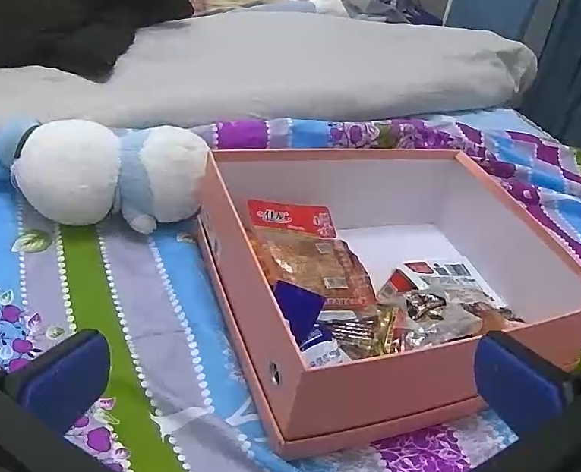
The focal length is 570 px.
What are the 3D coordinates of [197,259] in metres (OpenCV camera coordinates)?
(-0.104, 0.027, 0.633)

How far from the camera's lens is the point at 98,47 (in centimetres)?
88.0

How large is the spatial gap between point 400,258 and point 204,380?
315mm

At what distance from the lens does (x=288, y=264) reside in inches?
23.68

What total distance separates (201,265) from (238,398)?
0.587 ft

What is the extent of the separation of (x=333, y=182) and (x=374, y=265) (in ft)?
0.372

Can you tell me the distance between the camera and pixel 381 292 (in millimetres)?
639

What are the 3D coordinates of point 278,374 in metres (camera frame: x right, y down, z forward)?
(-0.009, 0.107, 0.432)

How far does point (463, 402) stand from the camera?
490 mm

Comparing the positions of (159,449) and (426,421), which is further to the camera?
(426,421)

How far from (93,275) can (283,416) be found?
0.901ft

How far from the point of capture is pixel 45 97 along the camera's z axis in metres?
0.774

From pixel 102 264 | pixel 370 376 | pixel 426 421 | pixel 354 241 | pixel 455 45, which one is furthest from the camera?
pixel 455 45

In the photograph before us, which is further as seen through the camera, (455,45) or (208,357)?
(455,45)

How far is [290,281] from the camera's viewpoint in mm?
574

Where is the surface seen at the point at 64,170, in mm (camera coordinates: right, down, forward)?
(-250, -71, 594)

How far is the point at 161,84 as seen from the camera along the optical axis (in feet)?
2.825

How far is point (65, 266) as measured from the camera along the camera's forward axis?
585mm

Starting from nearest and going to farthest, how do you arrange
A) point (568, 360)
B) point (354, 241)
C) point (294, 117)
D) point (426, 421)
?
point (426, 421) < point (568, 360) < point (354, 241) < point (294, 117)

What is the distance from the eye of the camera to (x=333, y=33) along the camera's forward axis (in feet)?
3.822

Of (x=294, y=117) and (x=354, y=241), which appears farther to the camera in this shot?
(x=294, y=117)

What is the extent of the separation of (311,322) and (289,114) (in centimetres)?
48.3

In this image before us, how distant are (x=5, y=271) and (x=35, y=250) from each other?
0.048 metres
